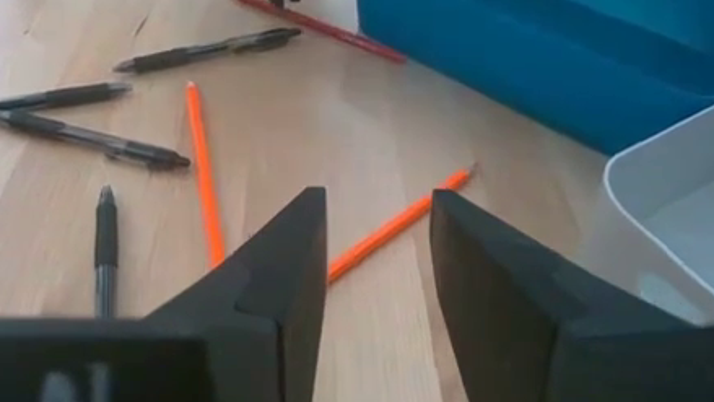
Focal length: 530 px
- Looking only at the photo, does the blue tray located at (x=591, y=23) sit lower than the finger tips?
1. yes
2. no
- 2
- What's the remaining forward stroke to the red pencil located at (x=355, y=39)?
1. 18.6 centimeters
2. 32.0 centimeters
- 2
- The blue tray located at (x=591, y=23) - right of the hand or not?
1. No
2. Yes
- 2
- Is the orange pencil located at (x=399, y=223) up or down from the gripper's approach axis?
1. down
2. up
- 1
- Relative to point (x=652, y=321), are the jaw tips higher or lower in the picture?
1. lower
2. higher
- 2
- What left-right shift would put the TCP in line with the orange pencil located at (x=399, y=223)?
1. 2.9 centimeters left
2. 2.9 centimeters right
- 2
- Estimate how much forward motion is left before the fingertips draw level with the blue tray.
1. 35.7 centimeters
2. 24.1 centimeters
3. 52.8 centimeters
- 1
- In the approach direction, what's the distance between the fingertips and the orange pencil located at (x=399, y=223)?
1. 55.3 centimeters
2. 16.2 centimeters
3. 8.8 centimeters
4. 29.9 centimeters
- 2
